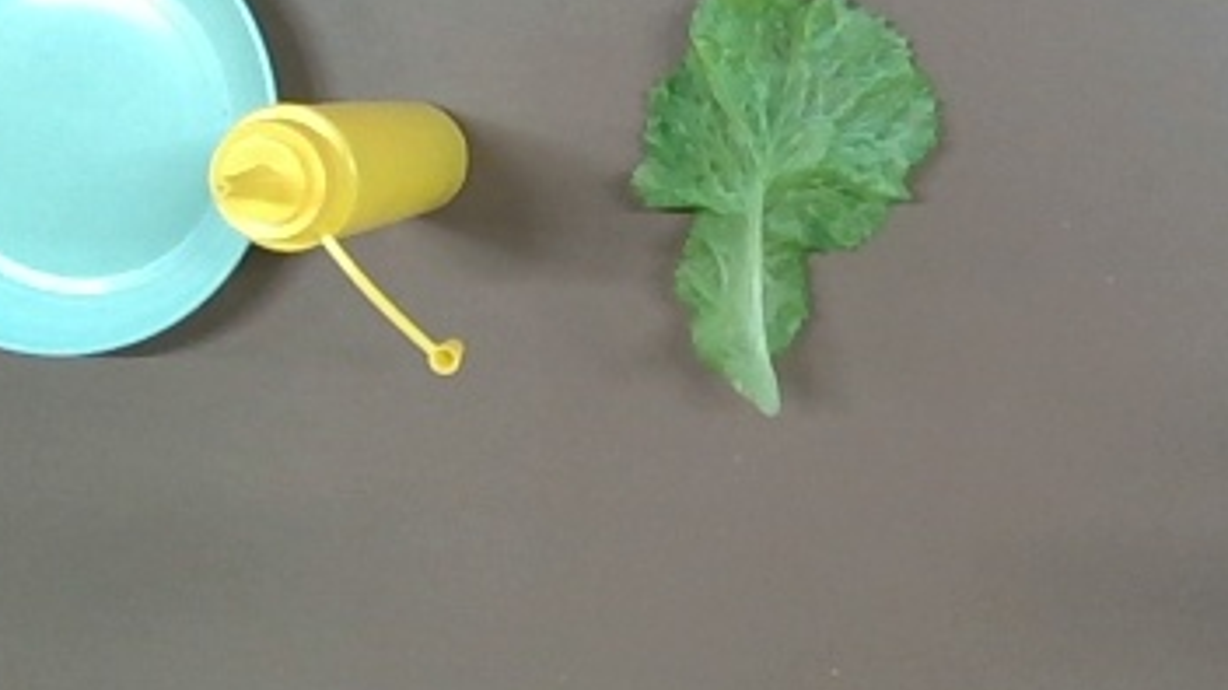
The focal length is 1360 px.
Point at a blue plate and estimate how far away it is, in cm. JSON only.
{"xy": [36, 57], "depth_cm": 56.5}
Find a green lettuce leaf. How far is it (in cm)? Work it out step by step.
Location: (792, 127)
Edges: (682, 296), (860, 7)
Size in pixels = √((860 − 682)² + (296 − 7)²) = 339 px
Actual size ≈ 13.9 cm
Depth = focal length × actual size ÷ size in pixels = 1360 × 13.9 ÷ 339 = 55.8 cm
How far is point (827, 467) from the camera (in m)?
0.587
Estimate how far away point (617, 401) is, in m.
0.586
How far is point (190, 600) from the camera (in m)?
0.604
